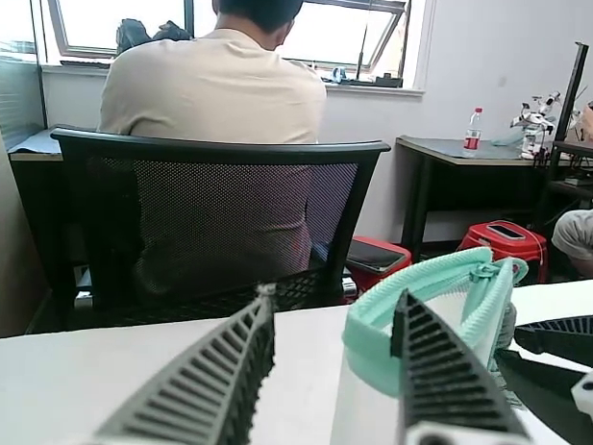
In three-dimensional space, how far apart are the spot at pixel column 47, row 94 and the white wall located at column 491, row 59?
A: 3.85m B: 0.53m C: 1.99m D: 1.03m
Answer: C
How far from the camera would you say the white wall located at column 491, row 59 is?
A: 3.39m B: 2.16m
Answer: B
Camera distance of the spot at pixel column 432, row 32?
A: 3.37m B: 5.47m C: 1.28m D: 2.08m
Answer: D
What's the range from the camera to the spot at pixel column 507, row 191?
A: 2.11m B: 4.31m C: 18.00m D: 8.80m
Answer: A
Could you check if the spot at pixel column 576, row 12 is closer to the camera than 3m?
A: No B: Yes
Answer: B
Am I right that the spot at pixel column 47, row 94 is closer to the camera than the spot at pixel column 455, row 126, or not?
A: Yes B: No
Answer: A
What's the distance to the spot at pixel column 491, row 213 from the camera position?
A: 1.33m B: 2.14m
Answer: B
